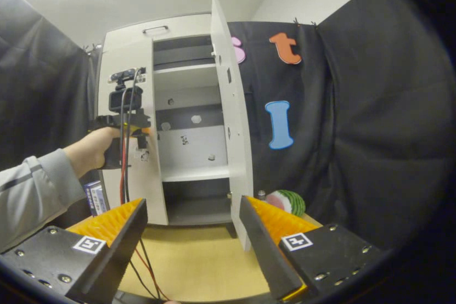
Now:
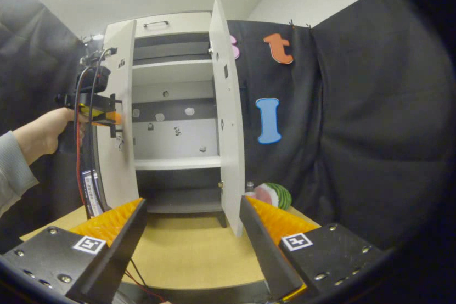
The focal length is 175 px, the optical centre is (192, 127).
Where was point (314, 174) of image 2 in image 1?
[328, 178]
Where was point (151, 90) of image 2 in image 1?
[156, 98]
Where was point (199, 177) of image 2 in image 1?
[208, 188]
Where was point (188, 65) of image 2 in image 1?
[192, 71]
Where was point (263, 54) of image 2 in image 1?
[269, 55]
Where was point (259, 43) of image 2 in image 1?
[265, 43]
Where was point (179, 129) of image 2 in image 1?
[186, 138]
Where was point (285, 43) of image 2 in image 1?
[292, 42]
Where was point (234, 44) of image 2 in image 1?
[238, 46]
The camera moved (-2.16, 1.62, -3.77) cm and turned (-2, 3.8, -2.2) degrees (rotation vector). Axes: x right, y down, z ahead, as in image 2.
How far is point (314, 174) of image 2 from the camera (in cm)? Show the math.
Match in image 1: (328, 178)
Lens distortion: too large to triangulate
Depth by eye ≈ 98.7 cm
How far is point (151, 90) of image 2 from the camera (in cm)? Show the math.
Match in image 1: (156, 98)
Lens distortion: too large to triangulate
Depth by eye ≈ 91.9 cm
